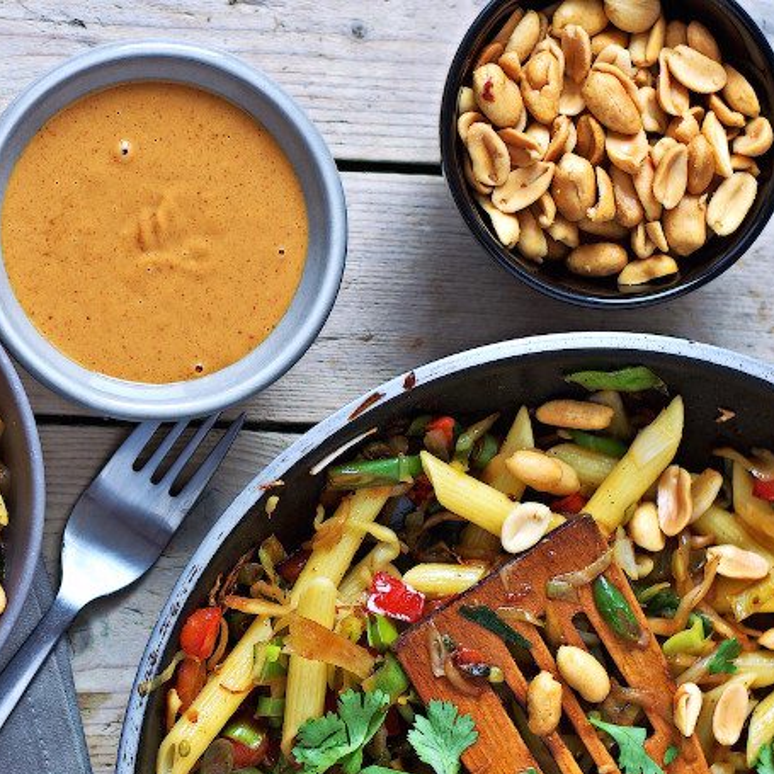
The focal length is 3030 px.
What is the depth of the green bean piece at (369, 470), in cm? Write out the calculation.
Edges: (329, 477), (421, 467)
Physical span ≈ 2.7 cm
Span in pixels = √((421 − 329)² + (477 − 467)²) = 93 px
Depth = focal length × physical span / span in pixels = 3030 × 2.7 / 93 = 88.0 cm
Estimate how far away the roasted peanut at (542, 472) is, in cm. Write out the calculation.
Edges: (508, 457), (580, 489)
Physical span ≈ 2.3 cm
Span in pixels = √((580 − 508)² + (489 − 457)²) = 79 px
Depth = focal length × physical span / span in pixels = 3030 × 2.3 / 79 = 88.2 cm
